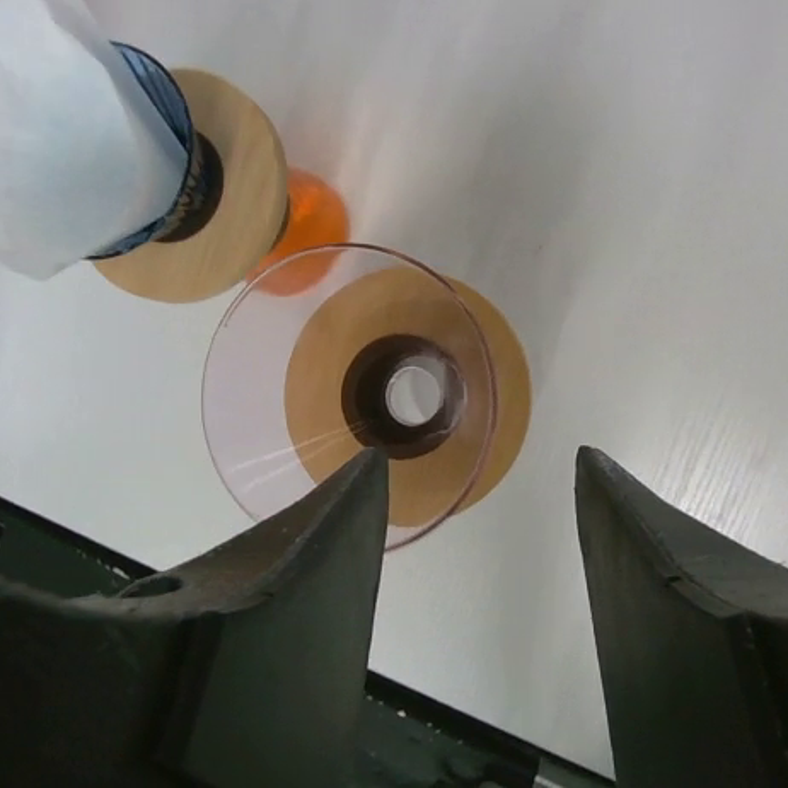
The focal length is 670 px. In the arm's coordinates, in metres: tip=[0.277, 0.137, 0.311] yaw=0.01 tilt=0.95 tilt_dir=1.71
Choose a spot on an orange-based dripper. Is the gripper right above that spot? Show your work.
Orange-based dripper: pixel (316, 212)
Going straight down, the gripper lands at: (572, 432)
Error right in the picture: about -0.158 m
Error up in the picture: about 0.144 m
Picture right, in the arm's axes = (cos(yaw), sin(yaw)) = (cos(0.01), sin(0.01)) = (1.000, 0.010)
Picture up, in the arm's axes = (-sin(yaw), cos(yaw)) = (-0.010, 1.000)
Move = error right * picture right + error up * picture up = -0.158 * (1.000, 0.010) + 0.144 * (-0.010, 1.000) = (-0.159, 0.142) m
New position = tip + move = (0.277, 0.137) + (-0.159, 0.142) = (0.118, 0.279) m
Length of the move = sqrt((-0.159)^2 + 0.142^2) = 0.213 m
Lined up (within 0.02 m)? 0.213 >= 0.02, so no
